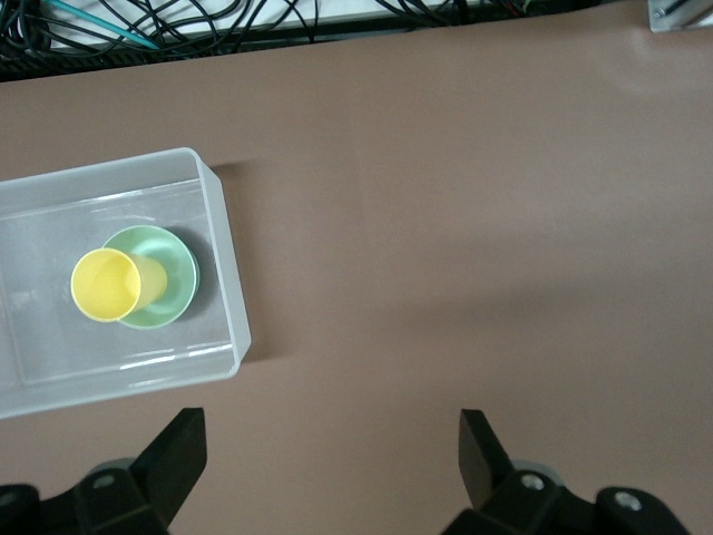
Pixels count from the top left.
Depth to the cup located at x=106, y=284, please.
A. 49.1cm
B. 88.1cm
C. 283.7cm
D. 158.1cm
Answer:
A.
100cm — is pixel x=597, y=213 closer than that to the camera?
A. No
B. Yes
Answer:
B.
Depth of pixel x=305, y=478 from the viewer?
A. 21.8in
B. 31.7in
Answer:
A.
